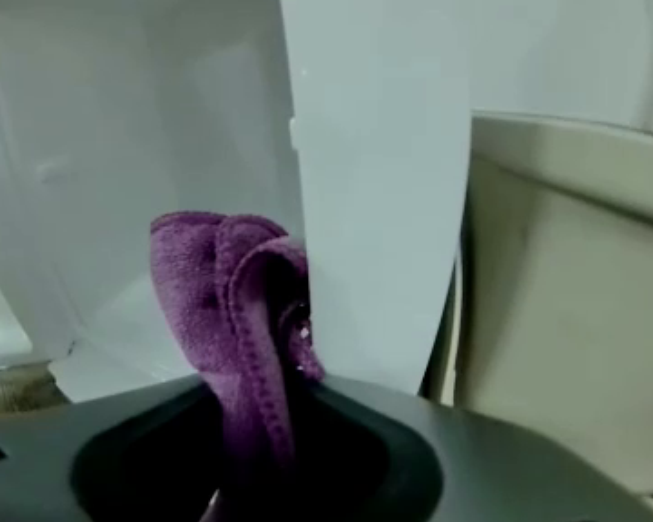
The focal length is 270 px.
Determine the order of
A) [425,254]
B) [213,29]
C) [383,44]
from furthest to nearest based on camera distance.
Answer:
[213,29], [425,254], [383,44]

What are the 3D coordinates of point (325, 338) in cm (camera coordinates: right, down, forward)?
(0.0, 2.5, 9.0)

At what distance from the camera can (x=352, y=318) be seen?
86mm

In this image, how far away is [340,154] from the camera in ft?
0.22

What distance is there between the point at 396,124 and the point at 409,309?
2.05 inches

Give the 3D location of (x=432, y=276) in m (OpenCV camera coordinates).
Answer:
(0.030, 0.005, 0.078)

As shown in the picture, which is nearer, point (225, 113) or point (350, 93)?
point (350, 93)

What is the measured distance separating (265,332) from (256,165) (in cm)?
18.5

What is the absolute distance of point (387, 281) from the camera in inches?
3.15

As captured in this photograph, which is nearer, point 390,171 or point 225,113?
point 390,171

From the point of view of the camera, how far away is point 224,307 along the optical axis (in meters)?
0.08

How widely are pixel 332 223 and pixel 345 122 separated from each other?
27mm

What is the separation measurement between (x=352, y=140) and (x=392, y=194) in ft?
0.06

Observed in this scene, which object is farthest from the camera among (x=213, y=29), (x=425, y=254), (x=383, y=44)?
(x=213, y=29)

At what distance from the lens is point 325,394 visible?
0.279 feet

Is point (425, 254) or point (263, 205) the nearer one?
point (425, 254)

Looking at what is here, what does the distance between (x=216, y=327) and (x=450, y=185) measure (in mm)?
80

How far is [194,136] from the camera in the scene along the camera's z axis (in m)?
0.22

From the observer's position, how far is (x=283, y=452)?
3.33 inches

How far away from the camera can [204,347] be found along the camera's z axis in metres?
0.08

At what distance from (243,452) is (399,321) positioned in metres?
0.07

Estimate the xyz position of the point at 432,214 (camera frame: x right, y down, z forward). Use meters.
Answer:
(0.027, -0.011, 0.070)

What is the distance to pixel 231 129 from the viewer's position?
21.4 cm
